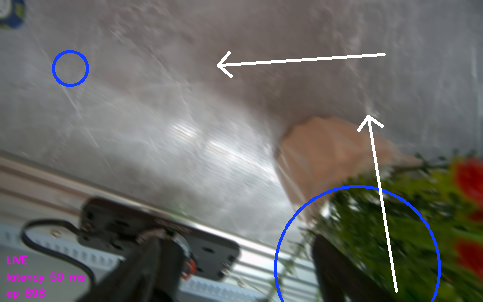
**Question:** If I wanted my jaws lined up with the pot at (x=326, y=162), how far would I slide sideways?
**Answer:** right 62 millimeters

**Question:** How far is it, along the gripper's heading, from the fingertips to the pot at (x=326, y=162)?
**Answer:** around 37 millimeters

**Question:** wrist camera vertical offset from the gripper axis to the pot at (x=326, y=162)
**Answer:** up 27 millimeters

